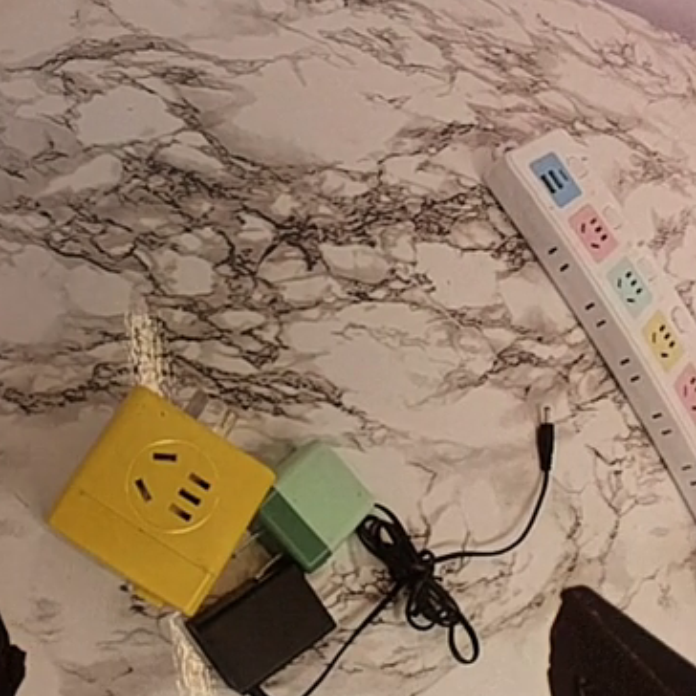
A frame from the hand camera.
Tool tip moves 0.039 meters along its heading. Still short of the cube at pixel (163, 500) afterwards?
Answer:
Yes
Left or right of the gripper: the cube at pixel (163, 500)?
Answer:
Left
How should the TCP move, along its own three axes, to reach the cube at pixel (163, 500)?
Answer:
0.038 meters left, 0.058 meters down, 0.096 meters forward
